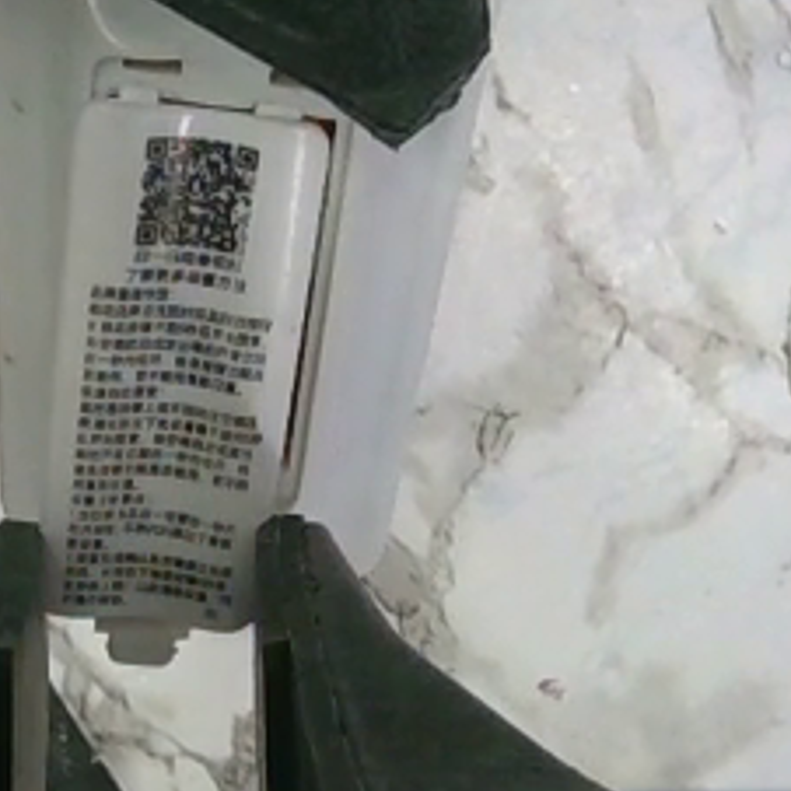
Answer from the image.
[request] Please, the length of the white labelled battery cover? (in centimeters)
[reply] 5.4
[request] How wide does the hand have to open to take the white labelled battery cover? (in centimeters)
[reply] 2.4
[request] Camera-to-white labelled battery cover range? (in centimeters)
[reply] 13.5
